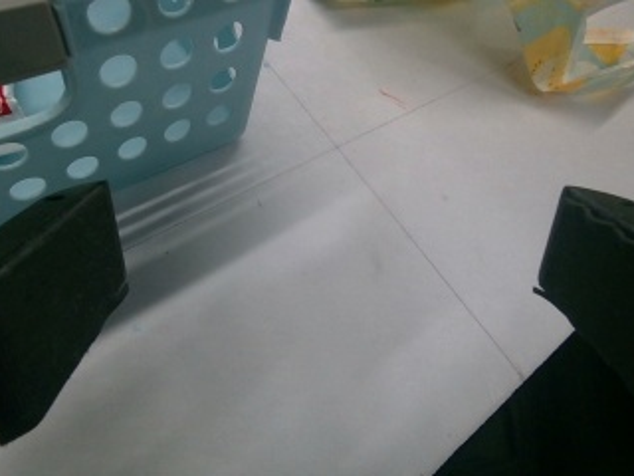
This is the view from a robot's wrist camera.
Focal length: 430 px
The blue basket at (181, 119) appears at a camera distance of 13.0 centimeters.
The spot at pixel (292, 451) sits 12.1 centimeters from the camera.
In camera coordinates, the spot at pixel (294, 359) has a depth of 13.3 centimeters.
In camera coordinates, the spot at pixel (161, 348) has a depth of 12.4 centimeters.
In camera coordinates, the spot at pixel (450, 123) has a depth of 19.7 centimeters.
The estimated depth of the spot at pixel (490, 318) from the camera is 15.6 centimeters.
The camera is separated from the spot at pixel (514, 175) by 19.2 centimeters.
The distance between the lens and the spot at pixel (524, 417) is 14.2 centimeters.
